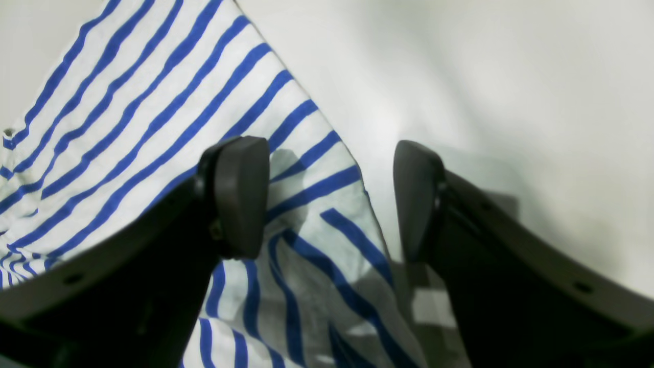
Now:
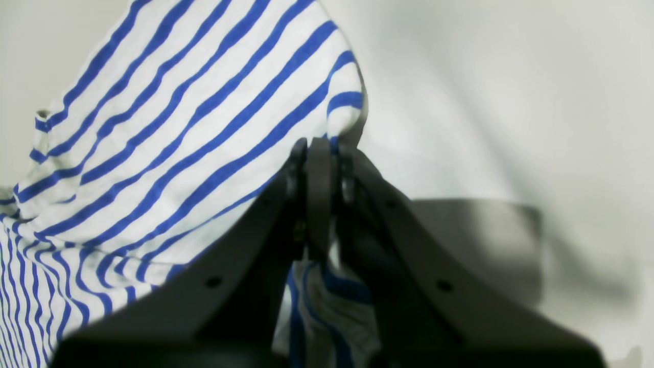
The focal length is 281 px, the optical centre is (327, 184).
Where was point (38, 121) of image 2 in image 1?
[5, 140]
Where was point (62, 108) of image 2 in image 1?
[24, 126]
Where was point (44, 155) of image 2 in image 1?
[11, 172]
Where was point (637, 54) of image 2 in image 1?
[528, 78]
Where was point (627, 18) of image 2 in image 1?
[520, 45]
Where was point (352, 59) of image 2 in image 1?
[291, 77]
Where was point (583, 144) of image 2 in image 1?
[485, 156]
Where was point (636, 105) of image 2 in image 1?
[527, 121]
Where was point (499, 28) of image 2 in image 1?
[415, 55]
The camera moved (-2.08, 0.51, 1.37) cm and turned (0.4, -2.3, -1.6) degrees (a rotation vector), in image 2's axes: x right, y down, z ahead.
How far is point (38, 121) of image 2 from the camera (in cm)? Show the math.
Match in image 1: (5, 140)
Lens distortion: too large to triangulate
Estimated depth ≈ 18.1 cm
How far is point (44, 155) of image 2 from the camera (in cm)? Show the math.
Match in image 1: (11, 172)
Lens distortion: too large to triangulate
Estimated depth ≈ 18.6 cm
